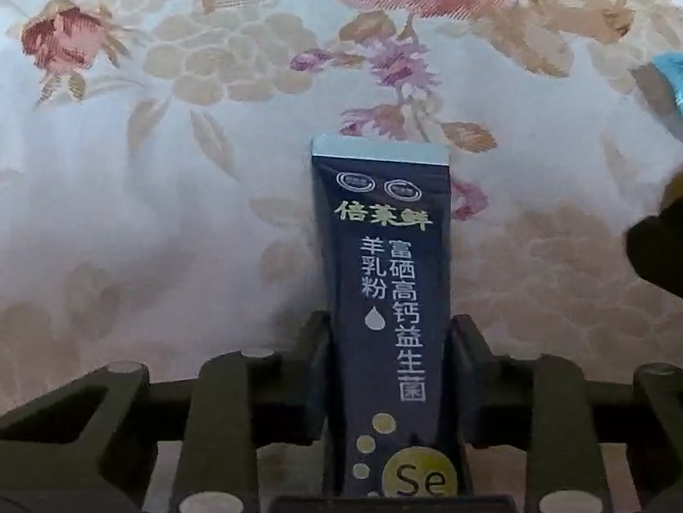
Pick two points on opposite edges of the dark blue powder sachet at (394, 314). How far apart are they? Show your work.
Actual size ≈ 2.9 cm
Endpoints: (330, 318), (451, 312)
Apparent size = sqrt((451 - 330)^2 + (318 - 312)^2) = 121 px
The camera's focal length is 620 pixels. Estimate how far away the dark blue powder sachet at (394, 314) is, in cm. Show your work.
Distance = focal length * actual size / apparent size = 620 * 2.9 / 121 = 14.9 cm
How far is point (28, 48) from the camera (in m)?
0.196
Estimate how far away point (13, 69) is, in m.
0.190
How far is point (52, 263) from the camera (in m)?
0.150
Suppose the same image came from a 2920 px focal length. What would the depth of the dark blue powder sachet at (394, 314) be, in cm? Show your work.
Distance = focal length * actual size / apparent size = 2920 * 2.9 / 121 = 70.0 cm
